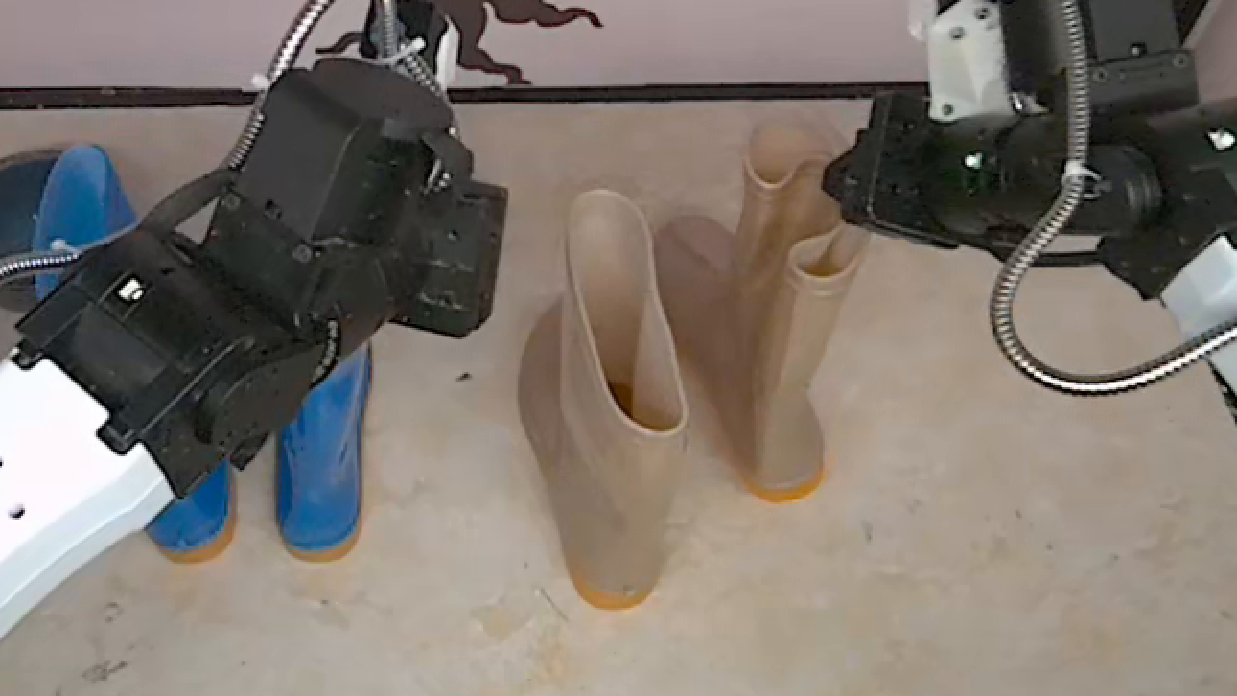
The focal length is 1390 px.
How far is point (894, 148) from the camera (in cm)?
67.8
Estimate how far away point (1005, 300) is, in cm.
52.0
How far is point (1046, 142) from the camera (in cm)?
60.8
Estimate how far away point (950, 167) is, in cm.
65.8
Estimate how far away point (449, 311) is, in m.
0.629
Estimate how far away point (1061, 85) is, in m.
0.588
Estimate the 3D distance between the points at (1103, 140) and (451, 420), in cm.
57.0
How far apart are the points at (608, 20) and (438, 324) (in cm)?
65.6
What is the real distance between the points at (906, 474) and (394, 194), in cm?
62.8
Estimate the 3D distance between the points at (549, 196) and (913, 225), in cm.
27.4
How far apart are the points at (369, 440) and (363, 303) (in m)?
0.477
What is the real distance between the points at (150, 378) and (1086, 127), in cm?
37.2
